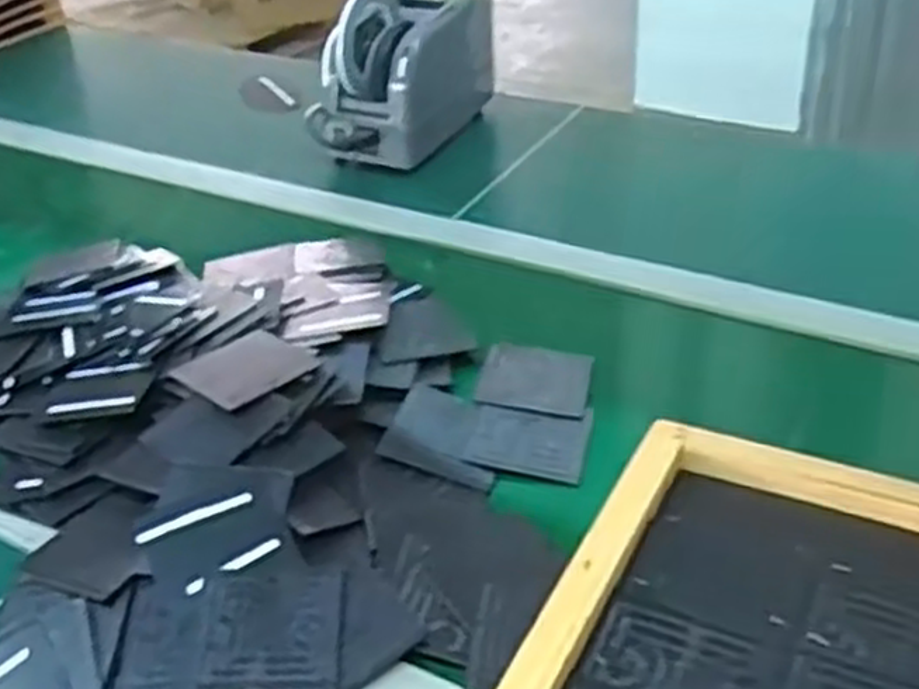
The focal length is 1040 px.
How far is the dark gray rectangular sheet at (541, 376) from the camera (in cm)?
77.1
